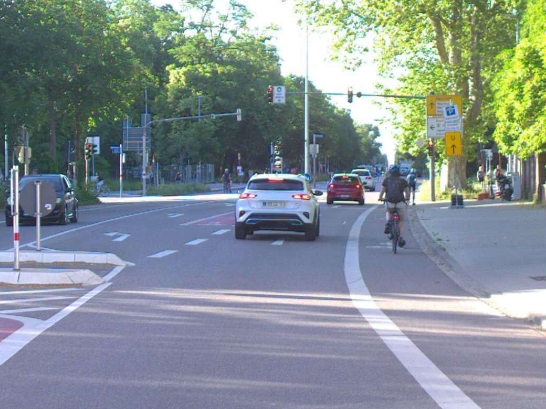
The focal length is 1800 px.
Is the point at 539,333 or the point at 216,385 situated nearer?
the point at 216,385

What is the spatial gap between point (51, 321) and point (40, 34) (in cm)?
5001

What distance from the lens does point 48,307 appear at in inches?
746

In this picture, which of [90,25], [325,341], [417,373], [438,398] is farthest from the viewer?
[90,25]

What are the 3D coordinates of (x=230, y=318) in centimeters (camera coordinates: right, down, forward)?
(-43, 113, 1796)

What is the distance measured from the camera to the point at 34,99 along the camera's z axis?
232 ft

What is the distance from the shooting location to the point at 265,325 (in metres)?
17.5

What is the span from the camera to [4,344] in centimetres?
1500

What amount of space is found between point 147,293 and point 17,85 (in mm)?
50009

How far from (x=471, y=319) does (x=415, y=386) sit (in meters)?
5.86

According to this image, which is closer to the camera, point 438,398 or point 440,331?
point 438,398

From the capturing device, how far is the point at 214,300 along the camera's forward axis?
66.7 ft

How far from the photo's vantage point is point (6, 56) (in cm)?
6558

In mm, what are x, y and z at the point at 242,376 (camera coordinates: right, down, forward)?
(-225, 1248, 13089)

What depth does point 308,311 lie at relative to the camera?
1930 centimetres

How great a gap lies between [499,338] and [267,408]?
18.3ft

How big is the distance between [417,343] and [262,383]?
3.34 m

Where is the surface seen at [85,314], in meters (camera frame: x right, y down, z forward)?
(-1.92, 1.12, 18.35)

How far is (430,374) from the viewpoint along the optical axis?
13474 mm

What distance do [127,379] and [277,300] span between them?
26.7ft

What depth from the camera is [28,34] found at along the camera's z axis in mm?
66029

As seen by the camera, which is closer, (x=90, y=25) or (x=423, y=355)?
(x=423, y=355)

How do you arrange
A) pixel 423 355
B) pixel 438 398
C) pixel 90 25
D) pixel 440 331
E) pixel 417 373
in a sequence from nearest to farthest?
1. pixel 438 398
2. pixel 417 373
3. pixel 423 355
4. pixel 440 331
5. pixel 90 25
